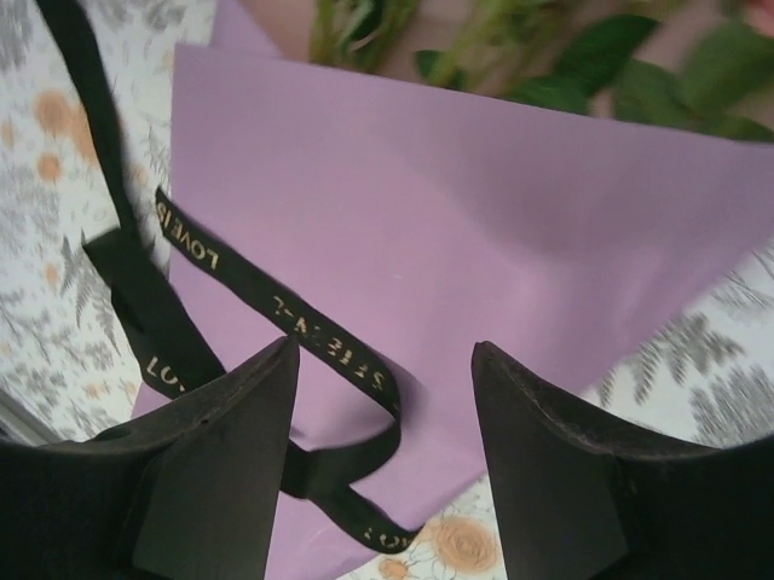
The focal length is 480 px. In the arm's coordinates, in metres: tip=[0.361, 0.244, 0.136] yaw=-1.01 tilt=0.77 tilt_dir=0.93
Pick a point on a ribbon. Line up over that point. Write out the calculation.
Ribbon: at (290, 326)
Going straight down, the gripper lands at: (440, 304)
Gap right in the picture ≈ -0.085 m
Gap up in the picture ≈ -0.020 m
Picture right, in the arm's axes = (cos(yaw), sin(yaw)) = (cos(-1.01), sin(-1.01)) = (0.532, -0.847)
Picture up, in the arm's axes = (-sin(yaw), cos(yaw)) = (0.847, 0.532)
Move = gap right * picture right + gap up * picture up = -0.085 * (0.532, -0.847) + (-0.020) * (0.847, 0.532) = (-0.062, 0.061) m
New position = tip + move = (0.361, 0.244) + (-0.062, 0.061) = (0.299, 0.305) m
Length of the move = sqrt((-0.062)^2 + 0.061^2) = 0.087 m
Lined up to begin with (within 0.02 m)? 0.087 >= 0.02, so no
